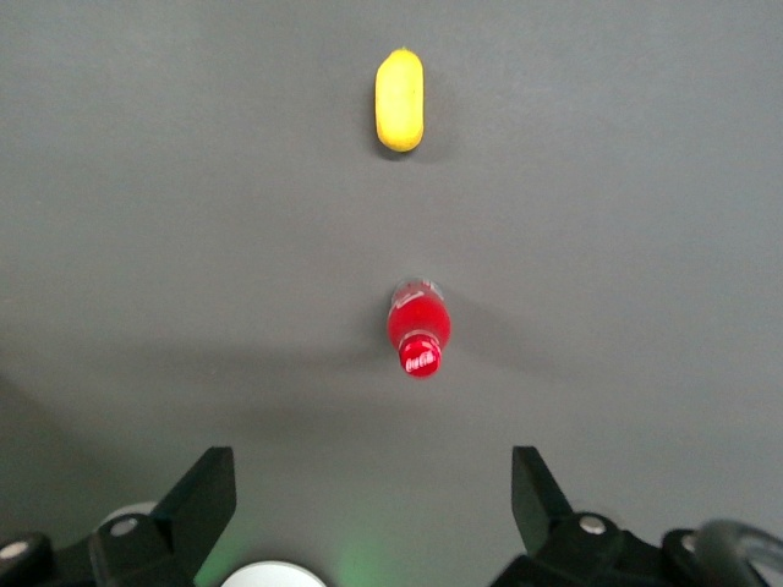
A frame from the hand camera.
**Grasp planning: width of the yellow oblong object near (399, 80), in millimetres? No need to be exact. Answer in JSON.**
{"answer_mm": 40}

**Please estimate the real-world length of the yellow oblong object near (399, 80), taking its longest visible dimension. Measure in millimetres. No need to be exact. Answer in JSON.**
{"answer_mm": 84}

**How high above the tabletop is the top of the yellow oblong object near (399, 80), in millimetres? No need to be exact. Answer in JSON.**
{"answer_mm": 51}

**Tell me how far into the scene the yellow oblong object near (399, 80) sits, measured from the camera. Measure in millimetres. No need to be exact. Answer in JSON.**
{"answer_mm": 400}

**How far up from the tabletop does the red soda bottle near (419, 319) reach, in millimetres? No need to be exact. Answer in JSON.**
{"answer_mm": 188}

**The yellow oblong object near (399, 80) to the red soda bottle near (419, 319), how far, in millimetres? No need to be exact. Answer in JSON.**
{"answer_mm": 209}

